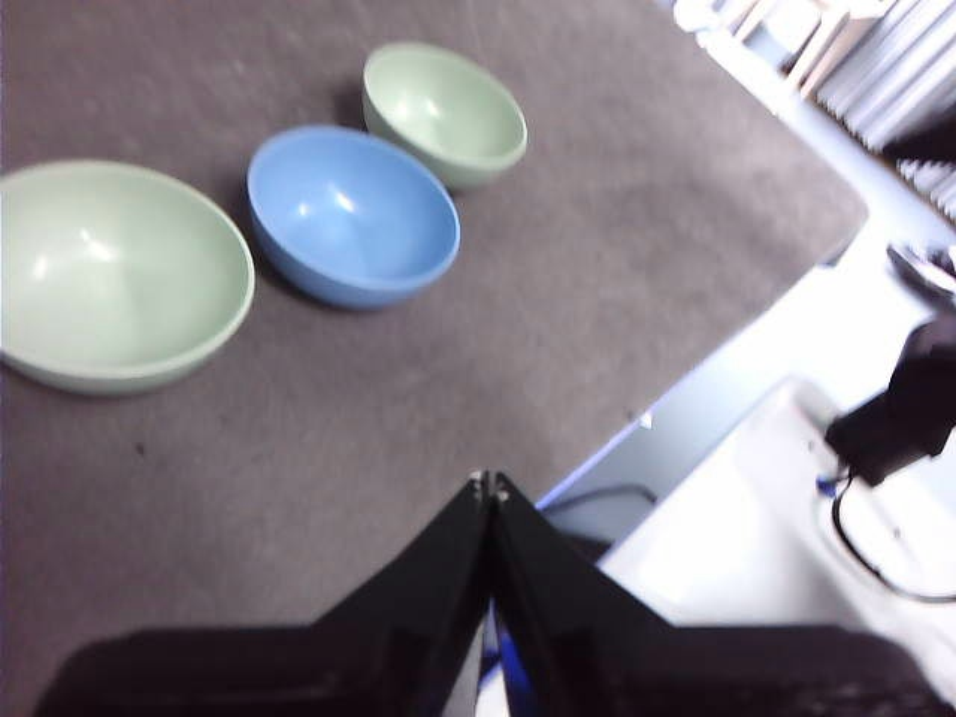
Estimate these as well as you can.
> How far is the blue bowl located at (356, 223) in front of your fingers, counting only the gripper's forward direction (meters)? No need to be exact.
Only counting the approach direction, the blue bowl is forward of the fingertip plane by 0.38 m.
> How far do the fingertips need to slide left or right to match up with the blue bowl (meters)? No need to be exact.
Centering the tool tip on the blue bowl calls for a sideways translation of 0.10 m left.
